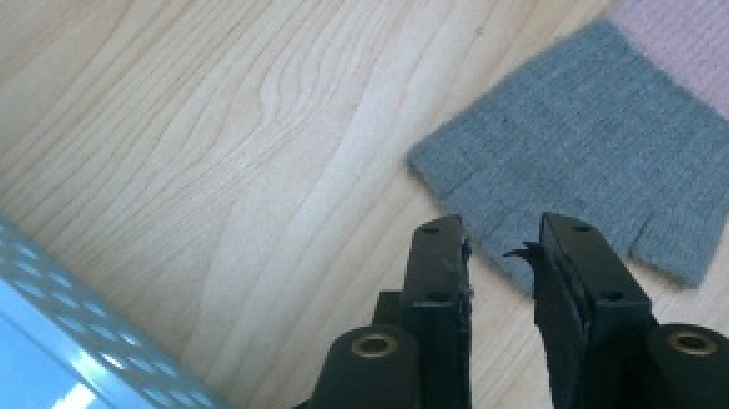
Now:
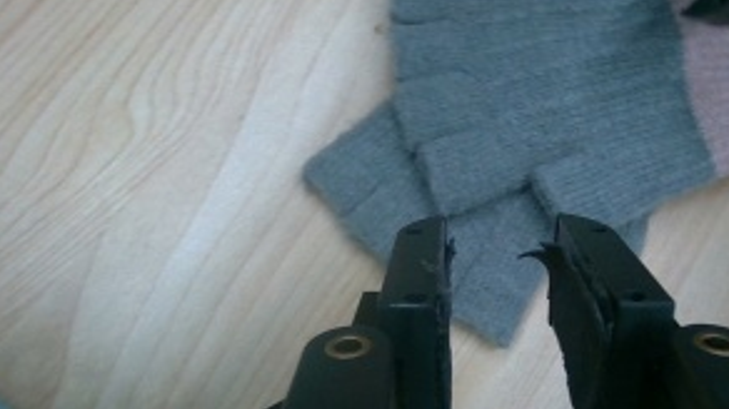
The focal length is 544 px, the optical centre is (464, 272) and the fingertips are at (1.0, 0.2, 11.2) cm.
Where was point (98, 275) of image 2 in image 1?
[229, 238]
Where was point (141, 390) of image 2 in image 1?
[259, 339]
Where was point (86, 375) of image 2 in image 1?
[215, 322]
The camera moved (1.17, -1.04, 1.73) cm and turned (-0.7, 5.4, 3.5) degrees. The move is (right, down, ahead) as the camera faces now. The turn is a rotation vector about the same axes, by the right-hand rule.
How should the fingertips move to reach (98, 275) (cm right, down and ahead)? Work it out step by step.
In image 1: (229, 238)
Lens distortion: small
Without the rotation = (229, 238) rotated by (0.7, -5.4, -3.5) degrees = (163, 246)
Disparity in x = 163 − 98 = 65 px
Pixels from centre = 163 − 464 = -301 px
Depth = (focal length × move right − pixels from centre × move ahead) / disparity = (544 × 1.17 − (-301) × 1.73) / 65 = (636.48 − (-520.73)) / 65 = 1157.21 / 65 = 17.8 cm
Right of the camera = (x − centre x) × depth / focal length = (98 − 464) × 17.8 / 544 = -12.0 cm
Down from the camera = (y − centre y) × depth / focal length = (275 − 272) × 17.8 / 544 = 0.1 cm
Offset = (right, down, depth) − fingertips = (-12.0, 0.1, 17.8) − (1.0, 0.2, 11.2) = (-13.0, -0.1, 6.6) cm
Between the fingers? no
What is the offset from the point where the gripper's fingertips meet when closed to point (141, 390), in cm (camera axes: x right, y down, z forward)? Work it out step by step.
In image 1: (259, 339)
Lens distortion: small
Without the rotation = (259, 339) rotated by (0.7, -5.4, -3.5) degrees = (203, 349)
Disparity in x = 203 − 141 = 62 px
Pixels from centre = 203 − 464 = -261 px
Depth = (focal length × move right − pixels from centre × move ahead) / disparity = (544 × 1.17 − (-261) × 1.73) / 62 = (636.48 − (-451.53)) / 62 = 1088.01 / 62 = 17.5 cm
Right of the camera ≈ -10.5 cm
Down from the camera ≈ 3.9 cm
Offset = (right, down, depth) − fingertips = (-10.5, 3.9, 17.5) − (1.0, 0.2, 11.2) = (-11.5, 3.7, 6.3) cm
Between the fingers? no
